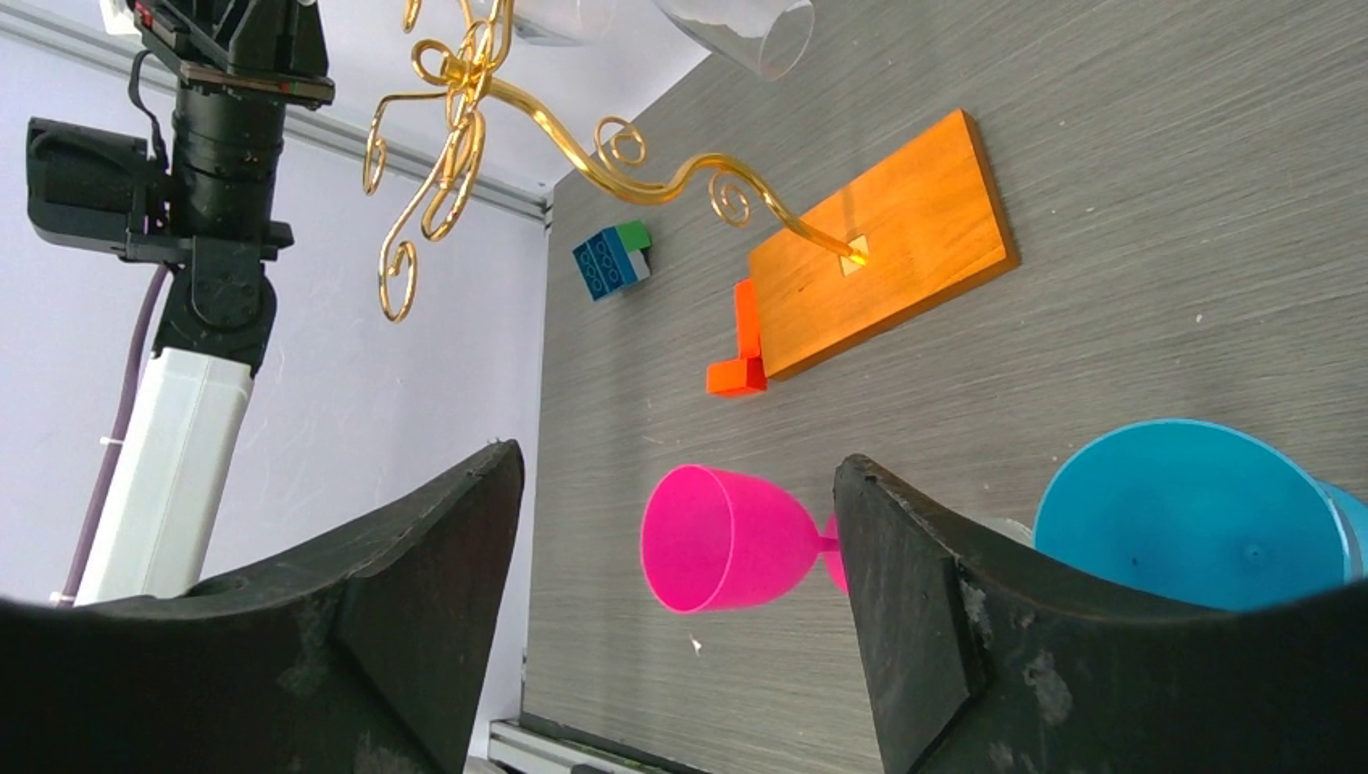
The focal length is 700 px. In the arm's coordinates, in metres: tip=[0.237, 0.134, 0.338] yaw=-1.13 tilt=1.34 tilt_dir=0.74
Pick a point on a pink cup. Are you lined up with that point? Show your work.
Pink cup: at (733, 544)
Going straight down, the gripper lands at: (1041, 526)
Offset right in the picture ≈ -0.158 m
Offset up in the picture ≈ 0.006 m, ignoring height (the point only appears below the landing spot because of the viewpoint)
Picture right, in the arm's axes = (cos(yaw), sin(yaw)) = (cos(-1.13), sin(-1.13)) = (0.427, -0.904)
Picture up, in the arm's axes = (-sin(yaw), cos(yaw)) = (0.904, 0.427)
Move = offset right × picture right + offset up × picture up = -0.158 × (0.427, -0.904) + 0.006 × (0.904, 0.427) = (-0.062, 0.145) m
Target = tip + move = (0.237, 0.134) + (-0.062, 0.145) = (0.175, 0.279) m
Distance to move = √((-0.062)² + 0.145²) = 0.158 m
Lined up (within 0.02 m)? 0.158 ≥ 0.02, so no
